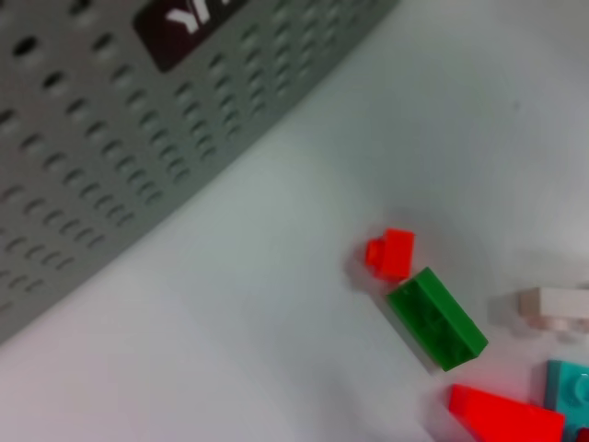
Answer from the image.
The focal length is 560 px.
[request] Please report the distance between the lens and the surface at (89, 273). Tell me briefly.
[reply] Its depth is about 18.0 cm.
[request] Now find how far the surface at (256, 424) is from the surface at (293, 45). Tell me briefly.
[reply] Estimated: 12.1 cm.
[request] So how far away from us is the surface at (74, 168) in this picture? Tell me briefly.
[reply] I'd estimate 11.8 cm.
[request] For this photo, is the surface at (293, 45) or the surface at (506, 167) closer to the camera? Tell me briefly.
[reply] That would be the surface at (293, 45).
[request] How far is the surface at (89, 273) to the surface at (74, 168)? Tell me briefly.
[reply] Estimated: 7.0 cm.
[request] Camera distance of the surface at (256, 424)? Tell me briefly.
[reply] 18.7 cm, roughly.
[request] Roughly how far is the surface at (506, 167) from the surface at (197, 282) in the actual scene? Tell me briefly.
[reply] Close to 11.9 cm.
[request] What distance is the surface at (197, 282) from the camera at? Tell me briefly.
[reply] That's 19.5 cm.
